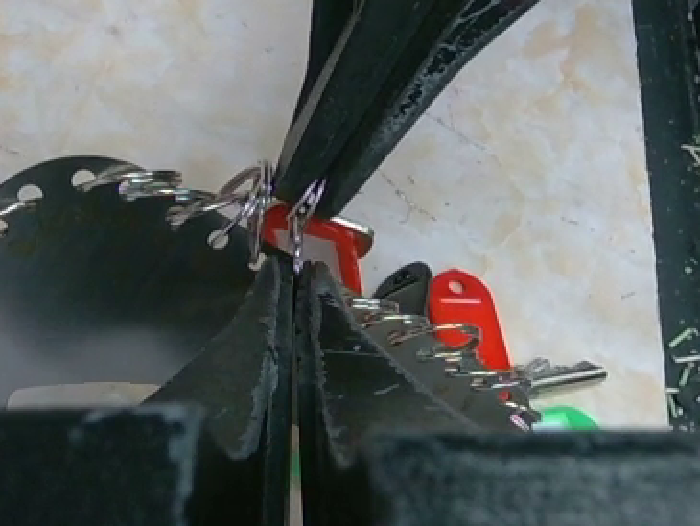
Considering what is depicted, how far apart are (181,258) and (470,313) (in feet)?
0.40

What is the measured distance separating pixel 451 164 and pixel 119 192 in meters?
0.17

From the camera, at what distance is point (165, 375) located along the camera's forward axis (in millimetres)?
151

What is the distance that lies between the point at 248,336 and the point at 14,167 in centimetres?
17.7

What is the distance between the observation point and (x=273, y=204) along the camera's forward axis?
0.471 ft

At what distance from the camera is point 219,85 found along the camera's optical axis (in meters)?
0.28

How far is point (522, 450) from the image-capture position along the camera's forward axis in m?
0.04

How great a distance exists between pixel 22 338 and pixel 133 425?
0.11 m

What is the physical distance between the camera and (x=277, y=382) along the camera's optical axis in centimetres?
9.2

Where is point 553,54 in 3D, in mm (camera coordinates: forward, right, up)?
(320, 87, 89)

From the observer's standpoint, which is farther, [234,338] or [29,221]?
[29,221]

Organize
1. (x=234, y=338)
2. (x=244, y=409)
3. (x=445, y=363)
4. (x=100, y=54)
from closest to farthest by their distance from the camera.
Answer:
1. (x=244, y=409)
2. (x=234, y=338)
3. (x=445, y=363)
4. (x=100, y=54)

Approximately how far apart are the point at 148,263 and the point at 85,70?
0.529ft

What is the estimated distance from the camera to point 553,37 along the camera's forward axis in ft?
1.06

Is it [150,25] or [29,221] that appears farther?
[150,25]

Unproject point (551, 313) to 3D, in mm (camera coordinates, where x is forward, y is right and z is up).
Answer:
(259, 67, -17)

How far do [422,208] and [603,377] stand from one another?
0.08 meters

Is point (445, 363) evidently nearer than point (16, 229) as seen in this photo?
No

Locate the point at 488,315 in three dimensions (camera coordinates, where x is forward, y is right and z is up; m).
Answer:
(0.239, 0.042, -0.016)

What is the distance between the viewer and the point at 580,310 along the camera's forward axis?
10.33 inches

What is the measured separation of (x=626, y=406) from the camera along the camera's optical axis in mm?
249

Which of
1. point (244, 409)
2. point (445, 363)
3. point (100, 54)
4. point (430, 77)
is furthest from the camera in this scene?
point (100, 54)

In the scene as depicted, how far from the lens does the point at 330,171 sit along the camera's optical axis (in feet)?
0.45
